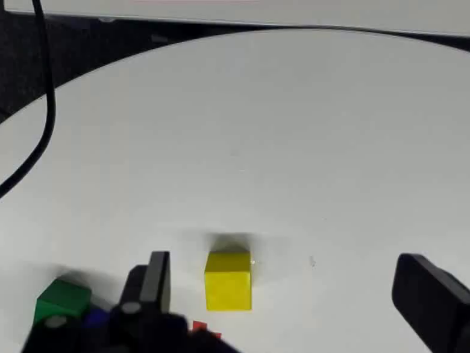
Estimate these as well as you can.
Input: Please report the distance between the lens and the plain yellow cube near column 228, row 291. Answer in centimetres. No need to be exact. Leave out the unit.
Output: 45
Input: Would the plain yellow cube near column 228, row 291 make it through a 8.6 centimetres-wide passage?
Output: Yes
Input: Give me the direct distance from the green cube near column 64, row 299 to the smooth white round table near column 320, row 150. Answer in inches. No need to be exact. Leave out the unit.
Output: 13
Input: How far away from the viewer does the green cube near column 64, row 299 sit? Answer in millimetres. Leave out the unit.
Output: 494
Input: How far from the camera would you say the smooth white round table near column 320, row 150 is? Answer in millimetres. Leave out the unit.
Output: 436
